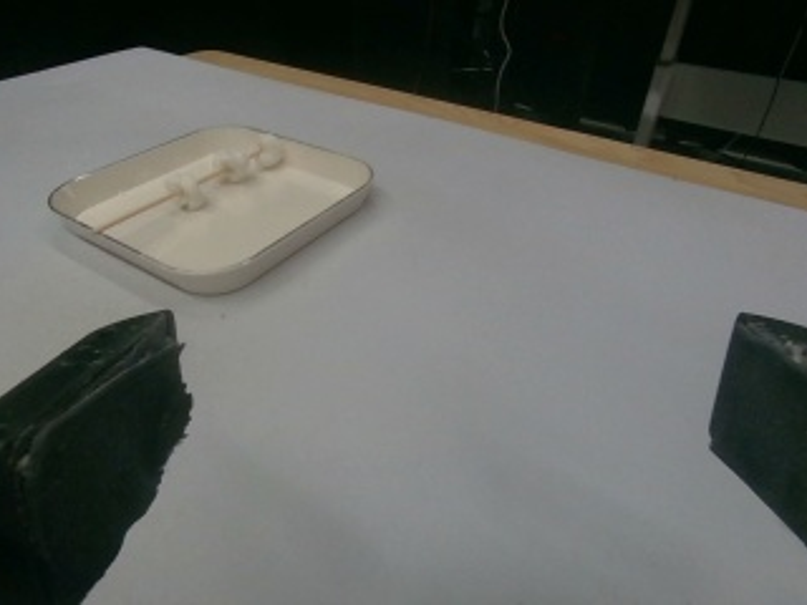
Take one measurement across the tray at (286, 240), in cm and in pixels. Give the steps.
True size ≈ 15.6 cm
Edges: (111, 251), (347, 157)
Size in the image = √((347 − 111)² + (251 − 157)²) = 254 px
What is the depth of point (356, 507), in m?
0.182
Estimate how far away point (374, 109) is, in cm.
48.4
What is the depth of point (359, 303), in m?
0.268
